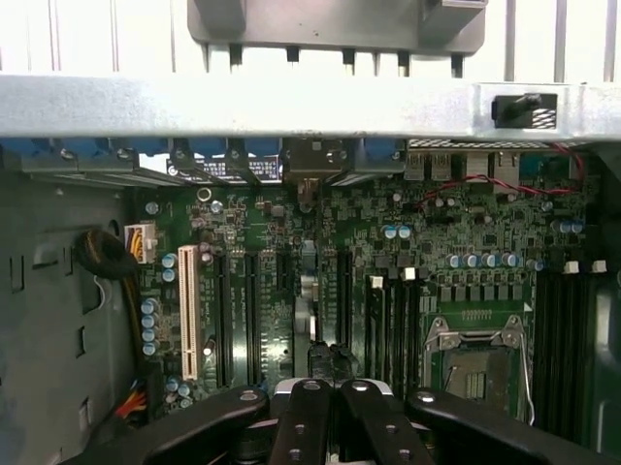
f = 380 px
Depth of point (x=387, y=313) from the viewer?

26.0 centimeters

Which is at less depth: point (x=405, y=138) or point (x=354, y=331)?

point (x=405, y=138)

Please report the distance between the lens and point (x=291, y=285).

25.7 centimeters

